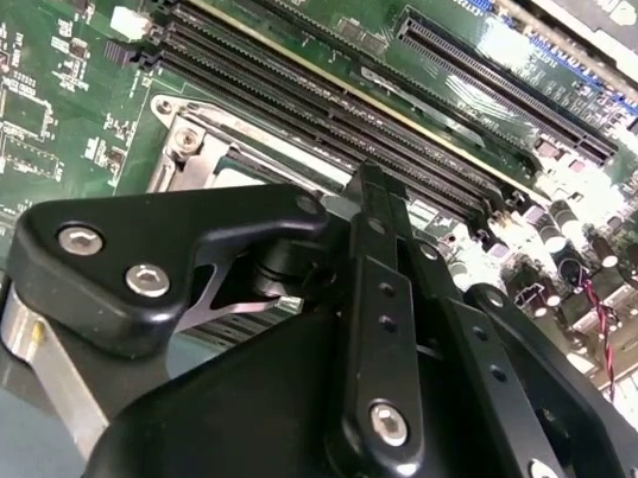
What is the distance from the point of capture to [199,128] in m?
0.170

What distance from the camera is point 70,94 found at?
171 mm

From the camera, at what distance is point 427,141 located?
169 millimetres

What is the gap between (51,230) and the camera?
73 mm

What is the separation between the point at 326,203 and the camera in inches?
4.93

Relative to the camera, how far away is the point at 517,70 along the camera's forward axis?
0.154 metres

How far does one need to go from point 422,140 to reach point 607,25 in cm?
8.8

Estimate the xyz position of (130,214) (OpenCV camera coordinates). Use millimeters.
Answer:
(-33, -4, 84)

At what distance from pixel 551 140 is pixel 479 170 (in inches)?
1.12

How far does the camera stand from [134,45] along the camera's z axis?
14.4 cm

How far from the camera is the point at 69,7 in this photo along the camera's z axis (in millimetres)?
153

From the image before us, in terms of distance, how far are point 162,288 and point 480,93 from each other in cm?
13.2

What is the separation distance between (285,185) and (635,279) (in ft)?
0.544

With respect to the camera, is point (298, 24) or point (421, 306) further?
point (298, 24)

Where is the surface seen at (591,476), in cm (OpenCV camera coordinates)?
(4.7, 4.1, 8.0)

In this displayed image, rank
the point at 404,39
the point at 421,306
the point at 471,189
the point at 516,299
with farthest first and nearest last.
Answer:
the point at 516,299 → the point at 471,189 → the point at 404,39 → the point at 421,306

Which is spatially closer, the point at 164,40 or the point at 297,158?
the point at 164,40

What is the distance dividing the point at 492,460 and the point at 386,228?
62 mm

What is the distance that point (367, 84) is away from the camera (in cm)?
13.6

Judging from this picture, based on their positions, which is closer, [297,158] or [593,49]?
[593,49]

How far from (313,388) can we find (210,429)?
0.059 feet

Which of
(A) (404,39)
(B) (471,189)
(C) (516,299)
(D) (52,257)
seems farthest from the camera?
(C) (516,299)

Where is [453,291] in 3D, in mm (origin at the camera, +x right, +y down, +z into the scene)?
(31, 12, 110)
